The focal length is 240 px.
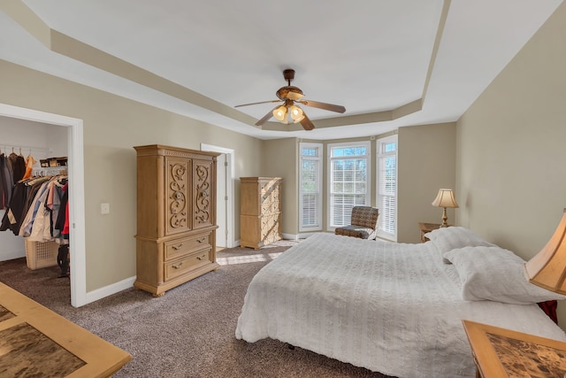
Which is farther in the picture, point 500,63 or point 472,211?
point 472,211

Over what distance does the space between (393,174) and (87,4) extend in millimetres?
4907

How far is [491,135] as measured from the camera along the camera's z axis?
8.22ft

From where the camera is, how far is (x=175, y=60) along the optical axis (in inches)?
101

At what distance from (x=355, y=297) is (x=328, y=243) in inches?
50.1

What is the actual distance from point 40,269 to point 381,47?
18.2ft

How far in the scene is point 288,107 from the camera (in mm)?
2830

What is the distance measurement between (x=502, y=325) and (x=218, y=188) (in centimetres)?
457

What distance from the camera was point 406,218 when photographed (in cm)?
454

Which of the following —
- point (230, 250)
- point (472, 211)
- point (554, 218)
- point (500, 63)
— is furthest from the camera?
point (230, 250)

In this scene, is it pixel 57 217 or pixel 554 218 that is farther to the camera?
pixel 57 217

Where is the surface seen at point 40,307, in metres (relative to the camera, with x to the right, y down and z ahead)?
(-1.11, 0.54, 1.12)

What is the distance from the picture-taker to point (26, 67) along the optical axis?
2.32 metres

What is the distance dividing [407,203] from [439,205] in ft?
3.46

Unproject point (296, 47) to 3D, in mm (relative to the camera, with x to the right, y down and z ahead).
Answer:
(129, -1335, 2307)

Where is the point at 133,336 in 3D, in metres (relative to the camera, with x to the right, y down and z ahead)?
(-1.37, 1.35, 2.23)

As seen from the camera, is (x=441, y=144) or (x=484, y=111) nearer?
(x=484, y=111)

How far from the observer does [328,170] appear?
5.88m

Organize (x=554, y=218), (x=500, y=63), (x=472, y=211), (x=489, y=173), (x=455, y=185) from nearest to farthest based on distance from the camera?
(x=554, y=218) < (x=500, y=63) < (x=489, y=173) < (x=472, y=211) < (x=455, y=185)

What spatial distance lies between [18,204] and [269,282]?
13.7 feet

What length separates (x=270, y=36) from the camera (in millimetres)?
2141

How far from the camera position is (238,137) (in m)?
5.19

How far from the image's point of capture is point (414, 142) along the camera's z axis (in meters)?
4.45
